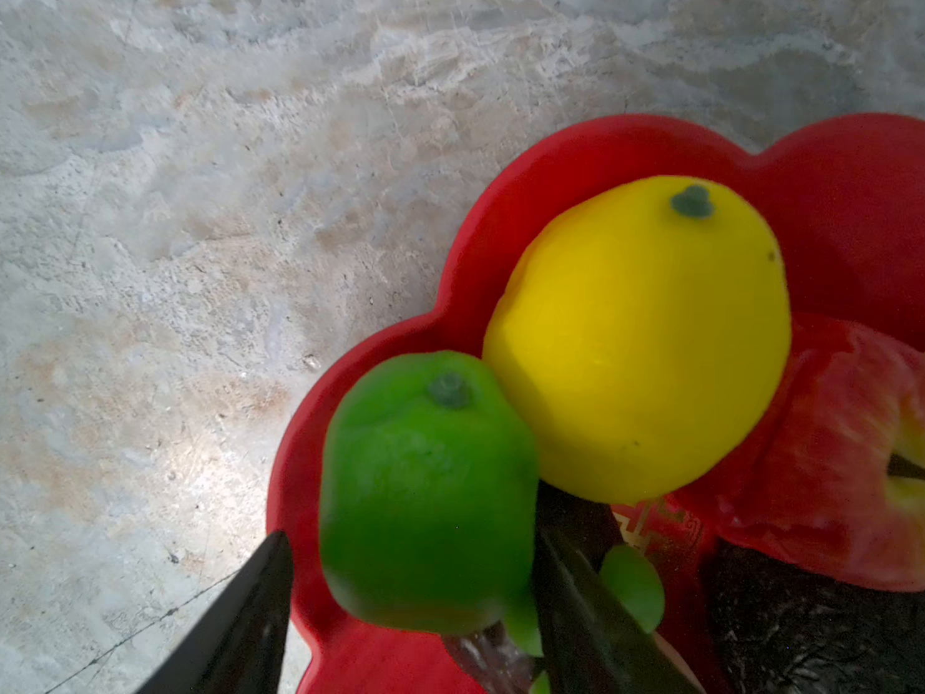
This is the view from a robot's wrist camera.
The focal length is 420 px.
Operator: Cutting the print down the middle and keeping only the left piece, would you still have most of the lemon at [638, 341]?
Robot: no
Operator: If the frame stays fixed, which way must the picture move to put the lemon at [638, 341] in the centre, left or right?
Robot: left
